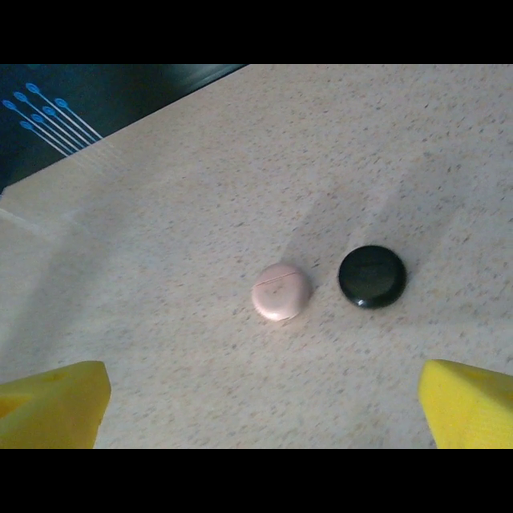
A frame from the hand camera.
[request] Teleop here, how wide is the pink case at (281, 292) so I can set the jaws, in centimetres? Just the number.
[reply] 4.8
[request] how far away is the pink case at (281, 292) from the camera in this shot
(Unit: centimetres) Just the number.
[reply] 25.7
